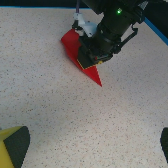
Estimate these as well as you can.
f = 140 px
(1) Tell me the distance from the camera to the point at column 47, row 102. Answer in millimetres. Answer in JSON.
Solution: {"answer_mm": 320}
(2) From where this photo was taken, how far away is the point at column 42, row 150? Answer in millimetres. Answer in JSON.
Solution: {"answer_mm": 264}
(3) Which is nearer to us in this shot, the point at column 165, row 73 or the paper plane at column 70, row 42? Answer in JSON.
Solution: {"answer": "paper plane at column 70, row 42"}
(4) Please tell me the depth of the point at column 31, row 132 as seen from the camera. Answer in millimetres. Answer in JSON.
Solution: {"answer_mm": 276}
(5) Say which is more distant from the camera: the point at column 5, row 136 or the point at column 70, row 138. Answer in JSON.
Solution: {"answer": "point at column 70, row 138"}
